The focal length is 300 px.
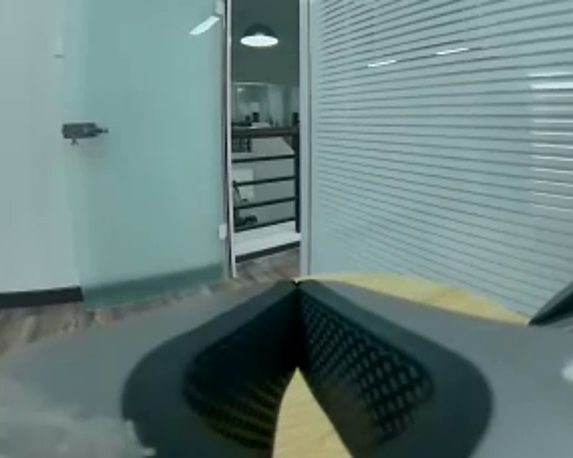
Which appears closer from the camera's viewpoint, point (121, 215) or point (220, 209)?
point (121, 215)

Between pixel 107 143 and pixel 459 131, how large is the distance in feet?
5.068

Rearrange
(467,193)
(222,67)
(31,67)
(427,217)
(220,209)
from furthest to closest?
1. (220,209)
2. (222,67)
3. (31,67)
4. (427,217)
5. (467,193)

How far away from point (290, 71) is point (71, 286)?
2.021 metres

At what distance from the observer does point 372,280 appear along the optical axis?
0.665m

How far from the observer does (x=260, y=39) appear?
181.4cm

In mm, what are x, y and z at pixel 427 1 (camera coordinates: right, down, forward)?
(330, -490, 510)

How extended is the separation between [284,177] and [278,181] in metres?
0.057

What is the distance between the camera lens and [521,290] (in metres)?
0.543

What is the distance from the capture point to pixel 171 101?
1464 mm

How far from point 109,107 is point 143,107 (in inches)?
7.02

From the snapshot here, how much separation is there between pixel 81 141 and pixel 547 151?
1768 mm

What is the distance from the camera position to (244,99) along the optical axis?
1.881 m

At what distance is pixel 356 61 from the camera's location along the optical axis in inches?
28.68

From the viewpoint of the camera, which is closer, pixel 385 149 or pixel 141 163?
pixel 385 149

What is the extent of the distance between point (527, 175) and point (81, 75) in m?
1.773

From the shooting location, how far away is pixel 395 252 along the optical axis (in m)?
0.801

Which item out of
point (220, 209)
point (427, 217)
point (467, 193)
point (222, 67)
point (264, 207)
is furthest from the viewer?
point (264, 207)

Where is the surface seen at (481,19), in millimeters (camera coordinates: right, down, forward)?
(399, -385, 436)

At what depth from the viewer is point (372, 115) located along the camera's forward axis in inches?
29.27

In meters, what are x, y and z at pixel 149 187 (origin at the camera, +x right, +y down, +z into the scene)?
(-0.745, -0.194, 1.575)

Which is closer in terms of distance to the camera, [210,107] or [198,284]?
[210,107]

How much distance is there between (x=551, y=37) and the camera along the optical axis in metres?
0.349
